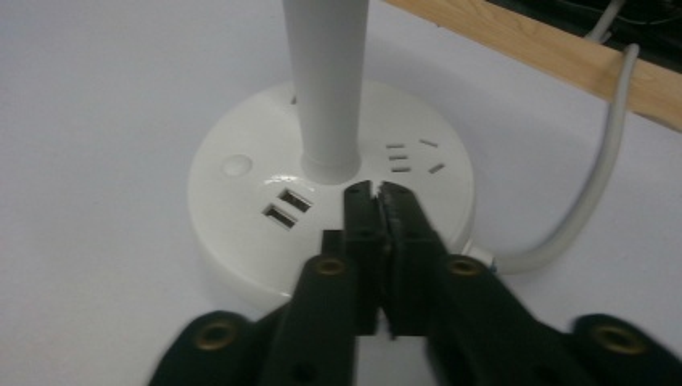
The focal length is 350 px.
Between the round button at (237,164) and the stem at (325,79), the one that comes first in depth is the stem.
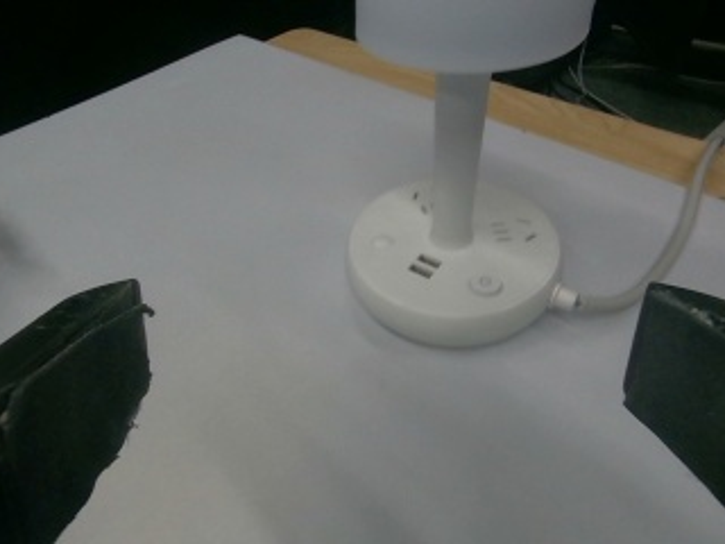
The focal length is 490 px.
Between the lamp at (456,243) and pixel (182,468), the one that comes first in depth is pixel (182,468).
